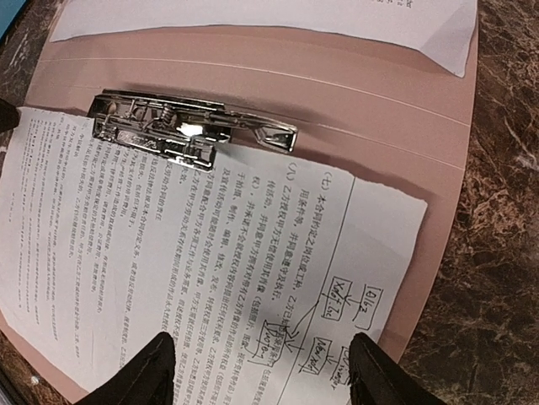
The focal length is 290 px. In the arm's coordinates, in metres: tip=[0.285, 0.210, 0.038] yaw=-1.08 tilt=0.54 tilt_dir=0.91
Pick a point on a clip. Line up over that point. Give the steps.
Clip: pixel (194, 126)
Spot straight below the gripper: (276, 325)
Gap right in the image ≈ -0.034 m
Gap up in the image ≈ 0.086 m
Image right, in the arm's axes = (cos(yaw), sin(yaw)) = (cos(-1.08), sin(-1.08)) = (0.471, -0.882)
Image up, in the arm's axes = (-sin(yaw), cos(yaw)) = (0.882, 0.471)
Move = gap right × image right + gap up × image up = -0.034 × (0.471, -0.882) + 0.086 × (0.882, 0.471) = (0.060, 0.070) m
Goal = tip + move = (0.285, 0.210) + (0.060, 0.070) = (0.345, 0.280) m
Distance to move = √(0.060² + 0.070²) = 0.092 m
Already lined up (within 0.02 m)? 0.092 ≥ 0.02, so no
